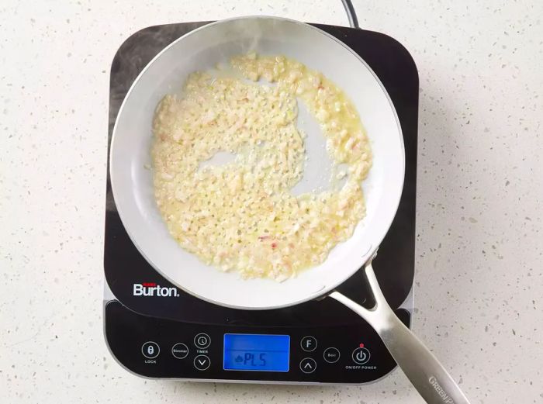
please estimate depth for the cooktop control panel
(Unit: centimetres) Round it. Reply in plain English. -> In camera coordinates, the cooktop control panel has a depth of 86 centimetres.
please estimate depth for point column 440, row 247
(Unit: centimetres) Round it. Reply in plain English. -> In camera coordinates, point column 440, row 247 has a depth of 90 centimetres.
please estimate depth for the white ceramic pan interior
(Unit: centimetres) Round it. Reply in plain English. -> In camera coordinates, the white ceramic pan interior has a depth of 87 centimetres.
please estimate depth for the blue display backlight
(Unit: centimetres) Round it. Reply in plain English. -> In camera coordinates, the blue display backlight has a depth of 86 centimetres.
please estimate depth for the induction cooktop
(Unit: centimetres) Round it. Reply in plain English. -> In camera coordinates, the induction cooktop has a depth of 86 centimetres.
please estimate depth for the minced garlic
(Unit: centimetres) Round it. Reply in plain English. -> In camera coordinates, the minced garlic has a depth of 87 centimetres.
